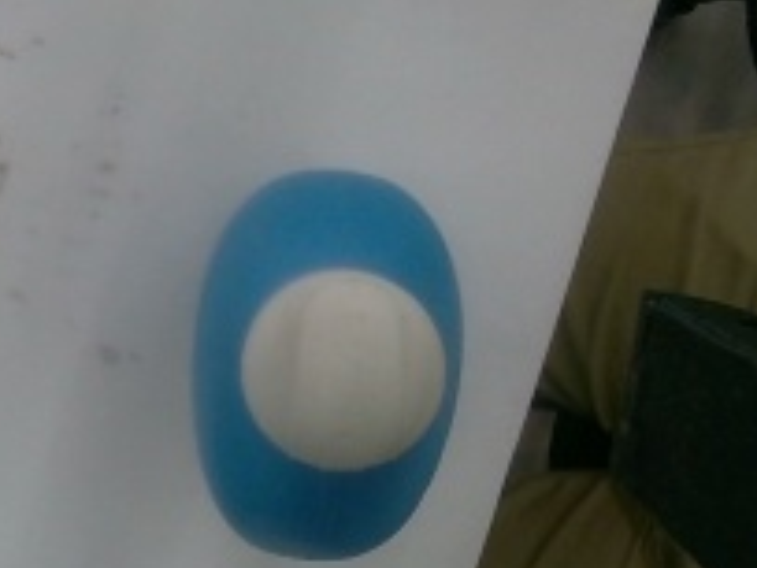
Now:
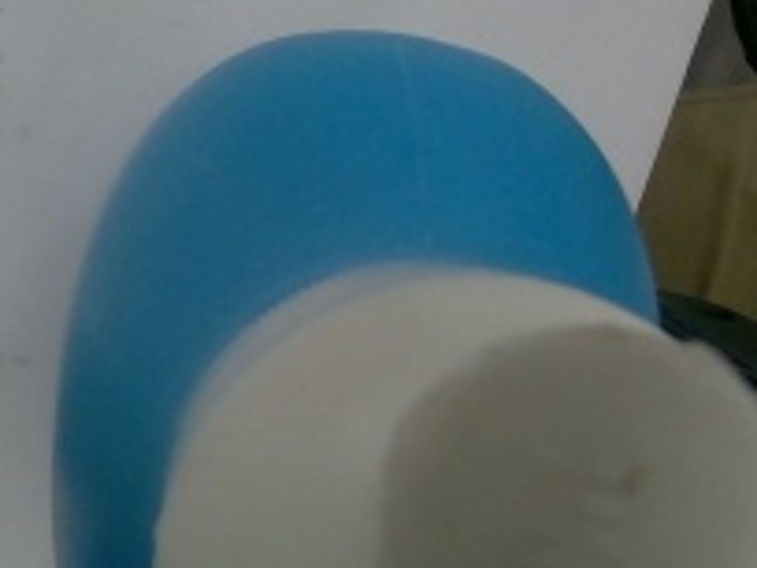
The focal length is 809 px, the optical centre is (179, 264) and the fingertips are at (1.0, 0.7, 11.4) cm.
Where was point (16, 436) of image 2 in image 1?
[131, 411]
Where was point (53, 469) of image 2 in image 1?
[196, 438]
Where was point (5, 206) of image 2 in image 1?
[122, 247]
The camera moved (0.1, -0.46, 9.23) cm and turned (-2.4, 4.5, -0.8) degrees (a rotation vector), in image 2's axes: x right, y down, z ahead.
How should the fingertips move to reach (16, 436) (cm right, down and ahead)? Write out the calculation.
Same point in image 1: (131, 411)
Lens distortion: small
With the camera's turn undone = (131, 411) rotated by (2.4, -4.5, 0.8) degrees = (66, 376)
Disparity in y = 376 - 436 = -60 px
Pixels from centre = 376 - 264 = 112 px
Depth = (focal length · move down - pixels from centre · move ahead) / disparity = (809 · (-0.46) - 112 · 9.23) / (-60) = (-372.14 - 1033.76) / (-60) = -1405.9 / (-60) = 23.4 cm
Right of the camera = (x - centre x) · depth / focal length = (16 - 179) · 23.4 / 809 = -4.7 cm
Down from the camera = (y - centre y) · depth / focal length = (436 - 264) · 23.4 / 809 = 5.0 cm
Offset = (right, down, depth) - fingertips = (-4.7, 5.0, 23.4) - (1.0, 0.7, 11.4) = (-5.7, 4.3, 12.0) cm
Between the fingers? no
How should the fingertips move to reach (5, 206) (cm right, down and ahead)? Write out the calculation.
Same point in image 1: (122, 247)
Lens distortion: small
With the camera's turn undone = (122, 247) rotated by (2.4, -4.5, 0.8) degrees = (58, 211)
Disparity in x = 58 - 5 = 53 px
Pixels from centre = 58 - 179 = -121 px
Depth = (focal length · move right - pixels from centre · move ahead) / disparity = (809 · 0.1 - (-121) · 9.23) / 53 = (80.9 - (-1116.83)) / 53 = 1197.73 / 53 = 22.6 cm
Right of the camera = (x - centre x) · depth / focal length = (5 - 179) · 22.6 / 809 = -4.9 cm
Down from the camera = (y - centre y) · depth / focal length = (206 - 264) · 22.6 / 809 = -1.6 cm
Offset = (right, down, depth) - fingertips = (-4.9, -1.6, 22.6) - (1.0, 0.7, 11.4) = (-5.9, -2.3, 11.2) cm
Between the fingers? no
